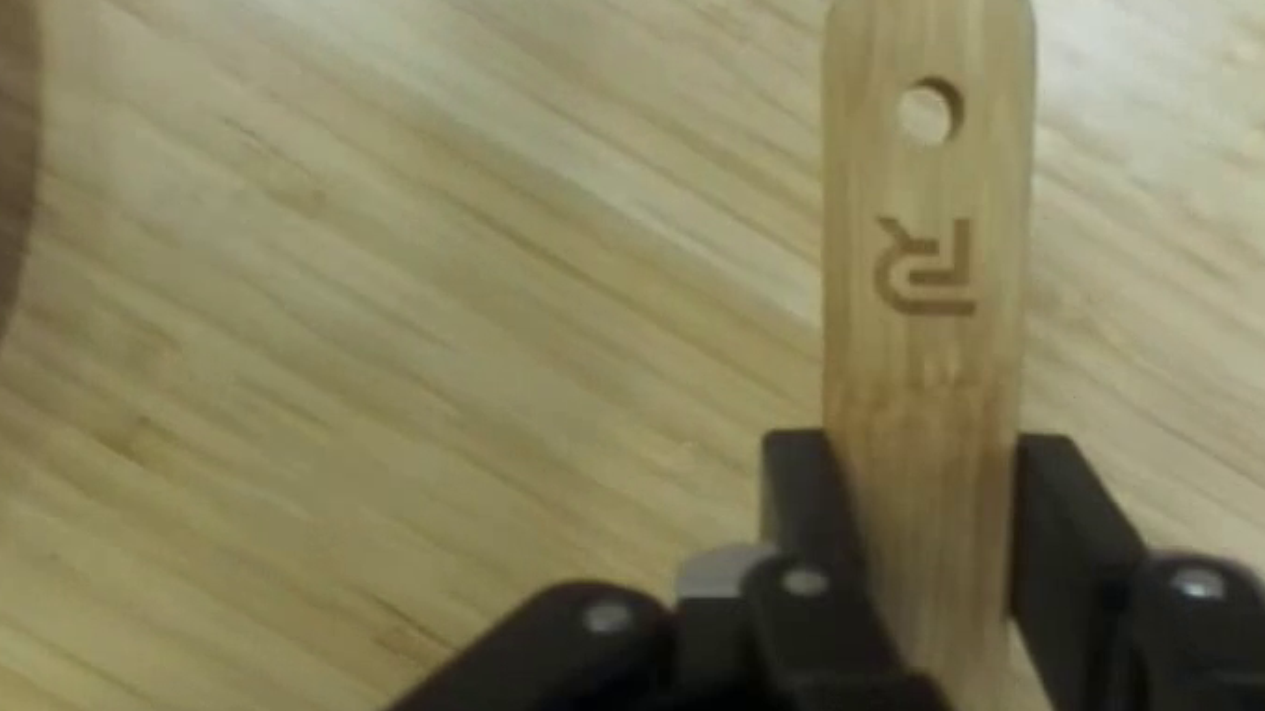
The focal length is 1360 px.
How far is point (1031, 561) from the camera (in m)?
0.159
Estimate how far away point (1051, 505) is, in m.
0.150
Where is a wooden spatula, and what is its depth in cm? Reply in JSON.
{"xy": [931, 30], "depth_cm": 15.2}
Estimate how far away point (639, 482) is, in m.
0.248
